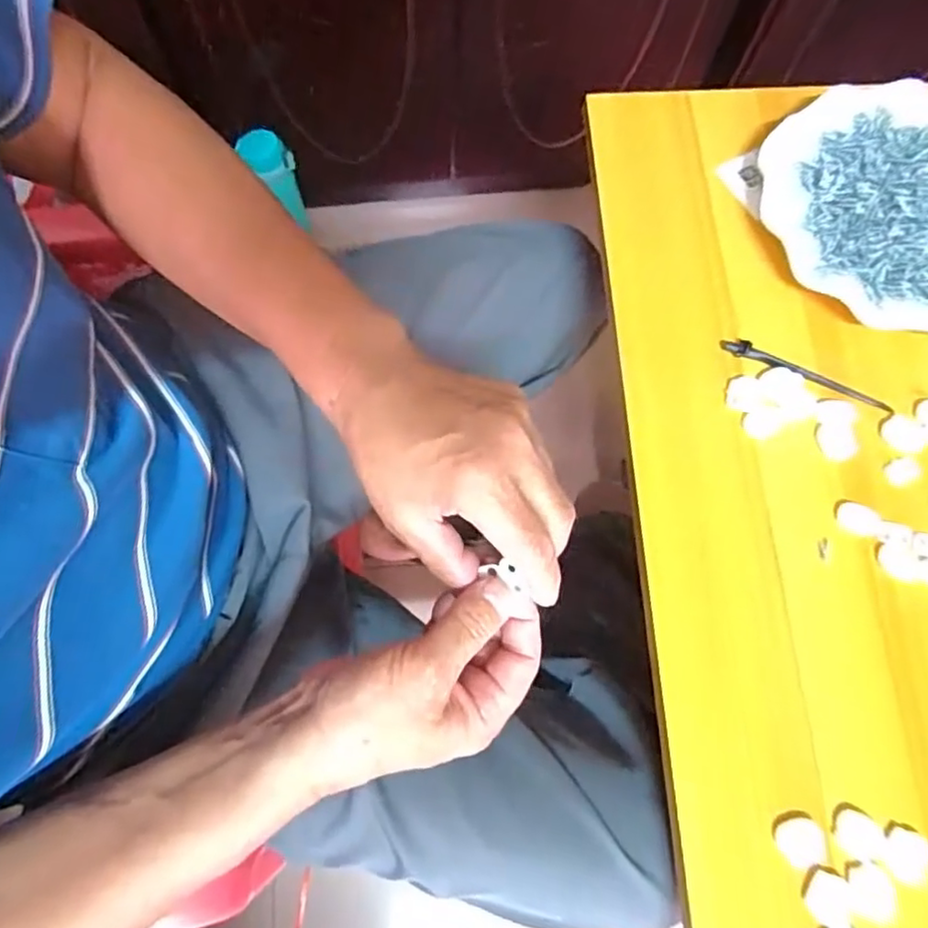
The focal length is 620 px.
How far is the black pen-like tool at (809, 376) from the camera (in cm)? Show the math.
Edge pixels: (720, 342), (888, 405)
Real size parallel to the image plane ~ 11.2 cm
Size in pixels = sqrt((888 - 720)**2 + (405 - 342)**2) = 179 px
Depth = focal length * real size / size in pixels = 620 * 11.2 / 179 = 38.8 cm
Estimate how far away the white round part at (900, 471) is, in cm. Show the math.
Edge pixels: (883, 471), (921, 471)
Real size parallel to the image plane ~ 2.3 cm
Size in pixels = 921 - 883 = 38 px
Depth = focal length * real size / size in pixels = 620 * 2.3 / 38 = 37.5 cm
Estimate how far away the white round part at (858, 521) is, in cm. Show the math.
Edge pixels: (835, 508), (882, 527)
Real size parallel to the image plane ~ 3.0 cm
Size in pixels = sqrt((882 - 835)**2 + (527 - 508)**2) = 51 px
Depth = focal length * real size / size in pixels = 620 * 3.0 / 51 = 36.5 cm
